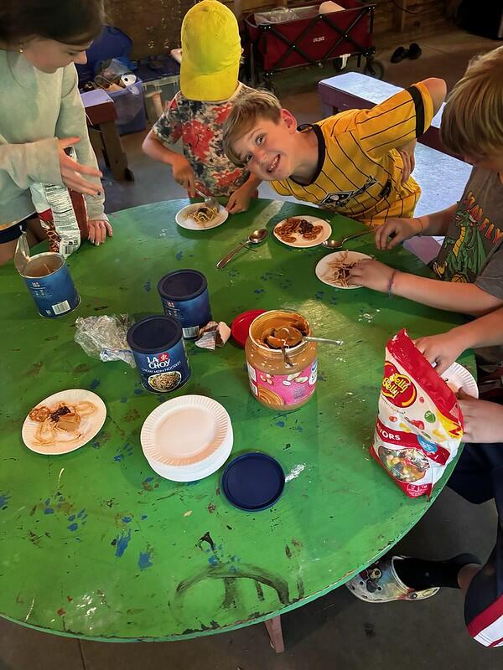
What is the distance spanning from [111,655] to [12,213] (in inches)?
53.2

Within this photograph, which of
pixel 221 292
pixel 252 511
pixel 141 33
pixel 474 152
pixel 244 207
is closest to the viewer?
pixel 252 511

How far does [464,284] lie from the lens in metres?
1.13

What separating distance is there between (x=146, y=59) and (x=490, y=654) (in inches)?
203

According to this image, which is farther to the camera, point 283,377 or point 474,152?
point 474,152

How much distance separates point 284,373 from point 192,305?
30 centimetres

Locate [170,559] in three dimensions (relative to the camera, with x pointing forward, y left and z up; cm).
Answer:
(77, 13, -35)

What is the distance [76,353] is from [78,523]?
436 mm

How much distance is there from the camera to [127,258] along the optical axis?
143 centimetres

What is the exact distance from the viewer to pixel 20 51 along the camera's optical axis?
1.21 meters

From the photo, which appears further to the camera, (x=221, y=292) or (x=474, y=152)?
(x=221, y=292)

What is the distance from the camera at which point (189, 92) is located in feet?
5.62

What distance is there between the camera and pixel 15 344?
1.17m

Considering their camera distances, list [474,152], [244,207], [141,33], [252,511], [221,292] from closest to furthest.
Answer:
[252,511] → [474,152] → [221,292] → [244,207] → [141,33]

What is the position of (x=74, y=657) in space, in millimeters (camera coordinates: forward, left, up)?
(1394, 510, -929)

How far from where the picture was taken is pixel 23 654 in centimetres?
141

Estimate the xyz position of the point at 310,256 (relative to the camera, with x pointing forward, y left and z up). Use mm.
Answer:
(1349, -164, 218)

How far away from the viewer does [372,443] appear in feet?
2.93

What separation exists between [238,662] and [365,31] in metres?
5.07

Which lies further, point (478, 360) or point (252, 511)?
point (478, 360)

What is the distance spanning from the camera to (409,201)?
5.74ft

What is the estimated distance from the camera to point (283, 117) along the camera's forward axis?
1.54 metres

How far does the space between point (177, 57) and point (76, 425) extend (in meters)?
3.64
